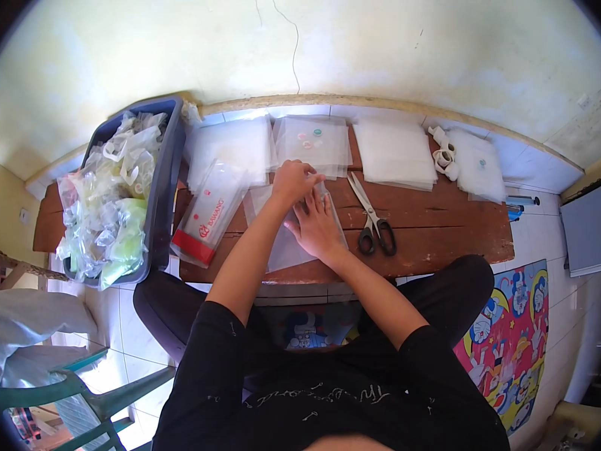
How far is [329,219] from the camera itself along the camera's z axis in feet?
1.669

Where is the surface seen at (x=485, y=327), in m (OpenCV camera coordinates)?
(0.828, 0.449, 0.701)

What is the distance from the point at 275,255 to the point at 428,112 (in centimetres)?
62.7

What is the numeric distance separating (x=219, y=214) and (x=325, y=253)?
0.852 ft

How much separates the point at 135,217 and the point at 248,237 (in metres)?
0.238

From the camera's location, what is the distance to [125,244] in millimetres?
350

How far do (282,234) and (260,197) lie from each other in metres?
0.105

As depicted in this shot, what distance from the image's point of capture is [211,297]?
319 millimetres

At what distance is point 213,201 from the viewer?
1.710 feet

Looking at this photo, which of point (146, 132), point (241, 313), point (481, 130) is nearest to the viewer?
point (241, 313)

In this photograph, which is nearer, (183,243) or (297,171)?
(297,171)

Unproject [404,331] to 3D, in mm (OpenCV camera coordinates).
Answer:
(168, 170, 317)

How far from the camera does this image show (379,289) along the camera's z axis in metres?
0.376

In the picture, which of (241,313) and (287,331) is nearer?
(241,313)

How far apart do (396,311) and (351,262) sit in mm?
134

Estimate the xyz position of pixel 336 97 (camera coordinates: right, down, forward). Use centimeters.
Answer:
(9.9, -36.0, 57.2)

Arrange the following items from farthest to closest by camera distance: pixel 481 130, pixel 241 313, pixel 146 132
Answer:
pixel 481 130
pixel 146 132
pixel 241 313

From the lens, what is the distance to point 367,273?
407mm

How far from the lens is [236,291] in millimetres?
324

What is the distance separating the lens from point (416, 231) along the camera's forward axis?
0.521 metres

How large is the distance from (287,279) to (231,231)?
170 millimetres

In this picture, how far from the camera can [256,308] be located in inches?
28.82
